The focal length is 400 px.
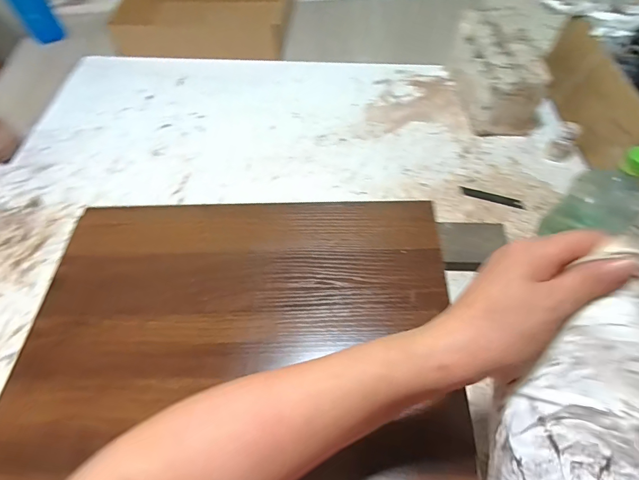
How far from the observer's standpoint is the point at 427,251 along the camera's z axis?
0.43m

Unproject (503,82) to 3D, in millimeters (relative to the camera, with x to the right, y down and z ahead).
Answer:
(298, -255, 644)

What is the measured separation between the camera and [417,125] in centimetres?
73.6

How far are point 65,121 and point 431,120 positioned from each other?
2.306 feet

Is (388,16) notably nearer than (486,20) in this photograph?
No

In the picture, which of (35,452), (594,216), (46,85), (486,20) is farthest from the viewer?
(46,85)

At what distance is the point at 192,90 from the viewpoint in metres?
0.84

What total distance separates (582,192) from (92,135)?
2.672 ft

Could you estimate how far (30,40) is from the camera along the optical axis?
0.97 meters

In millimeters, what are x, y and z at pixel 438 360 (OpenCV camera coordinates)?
(67, 67, 219)

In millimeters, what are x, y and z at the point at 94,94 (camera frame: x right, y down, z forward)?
(-458, -296, 831)

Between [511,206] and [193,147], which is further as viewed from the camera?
[193,147]

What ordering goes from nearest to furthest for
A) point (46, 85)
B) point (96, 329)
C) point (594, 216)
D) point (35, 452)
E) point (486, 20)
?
point (35, 452) → point (96, 329) → point (594, 216) → point (486, 20) → point (46, 85)

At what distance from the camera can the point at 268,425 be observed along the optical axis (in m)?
0.22

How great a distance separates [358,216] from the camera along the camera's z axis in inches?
18.46

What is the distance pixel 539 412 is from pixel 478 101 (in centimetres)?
58.5

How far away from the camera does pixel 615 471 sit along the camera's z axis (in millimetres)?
223

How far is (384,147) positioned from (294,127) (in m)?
0.17

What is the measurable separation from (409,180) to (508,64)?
0.823 ft

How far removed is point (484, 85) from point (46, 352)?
707mm

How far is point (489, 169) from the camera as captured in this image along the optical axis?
26.32 inches

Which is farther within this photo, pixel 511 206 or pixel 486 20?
pixel 486 20

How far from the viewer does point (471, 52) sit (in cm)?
71.5
